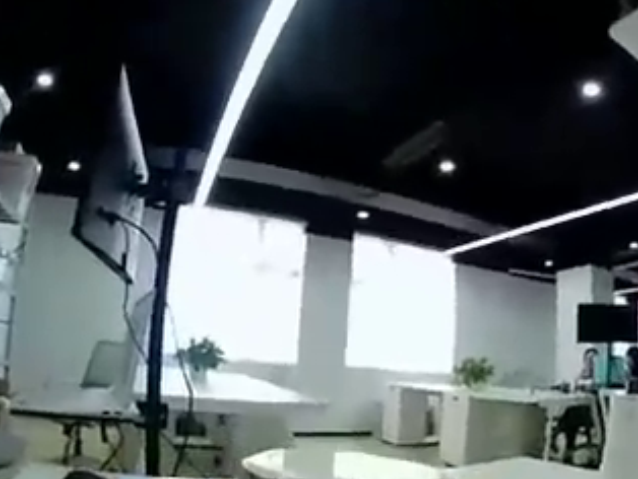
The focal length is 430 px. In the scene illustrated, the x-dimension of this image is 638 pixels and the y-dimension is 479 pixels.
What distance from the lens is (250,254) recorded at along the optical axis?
4999 mm

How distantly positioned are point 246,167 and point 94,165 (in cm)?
371.2

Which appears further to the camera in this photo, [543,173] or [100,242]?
[543,173]

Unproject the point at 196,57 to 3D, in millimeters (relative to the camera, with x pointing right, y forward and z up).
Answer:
(-885, 2821, 1335)

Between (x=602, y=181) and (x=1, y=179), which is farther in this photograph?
(x=602, y=181)

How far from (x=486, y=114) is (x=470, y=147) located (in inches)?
21.14

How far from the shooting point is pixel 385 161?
4.18 metres

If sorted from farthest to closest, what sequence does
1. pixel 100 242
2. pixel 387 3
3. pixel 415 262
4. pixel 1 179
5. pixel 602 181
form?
pixel 415 262 > pixel 602 181 > pixel 1 179 > pixel 387 3 > pixel 100 242

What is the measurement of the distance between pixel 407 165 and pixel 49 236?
3.92 m

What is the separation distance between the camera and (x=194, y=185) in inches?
165.70

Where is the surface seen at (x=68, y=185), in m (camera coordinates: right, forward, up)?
(-2.891, 4.334, 0.711)

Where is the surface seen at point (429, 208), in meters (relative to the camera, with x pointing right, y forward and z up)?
(1.323, 5.040, 0.398)

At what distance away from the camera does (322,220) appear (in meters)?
5.49

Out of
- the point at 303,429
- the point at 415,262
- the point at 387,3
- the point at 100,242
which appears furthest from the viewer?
the point at 415,262

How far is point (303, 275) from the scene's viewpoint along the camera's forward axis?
518.2 cm

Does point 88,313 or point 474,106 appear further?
point 88,313

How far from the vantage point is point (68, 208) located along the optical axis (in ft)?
14.09

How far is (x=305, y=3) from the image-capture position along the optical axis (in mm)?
2346

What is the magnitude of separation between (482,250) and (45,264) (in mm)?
5765

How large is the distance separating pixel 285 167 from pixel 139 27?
2281mm

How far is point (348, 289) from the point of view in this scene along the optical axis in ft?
17.53

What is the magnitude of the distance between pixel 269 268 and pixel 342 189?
1.28m

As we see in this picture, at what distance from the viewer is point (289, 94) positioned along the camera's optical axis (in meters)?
3.31
